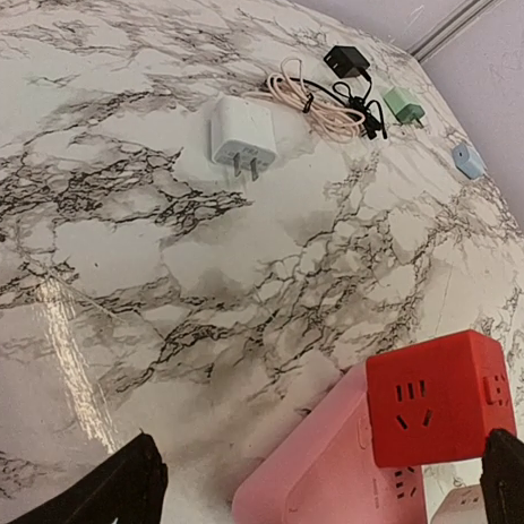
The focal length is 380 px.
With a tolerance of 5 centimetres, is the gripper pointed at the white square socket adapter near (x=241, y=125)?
no

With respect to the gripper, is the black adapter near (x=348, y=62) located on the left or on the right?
right

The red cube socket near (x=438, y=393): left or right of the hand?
right

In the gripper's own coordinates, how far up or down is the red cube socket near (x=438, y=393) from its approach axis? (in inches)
down 1.4 inches

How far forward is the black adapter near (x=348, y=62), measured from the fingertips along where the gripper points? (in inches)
approximately 15.7 inches

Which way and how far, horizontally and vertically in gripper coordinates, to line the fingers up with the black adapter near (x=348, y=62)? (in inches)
right 1.3 inches and up 5.0 inches

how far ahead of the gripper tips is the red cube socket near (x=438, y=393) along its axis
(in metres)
approximately 0.059 metres

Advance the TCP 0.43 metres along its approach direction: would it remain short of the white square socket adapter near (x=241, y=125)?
no

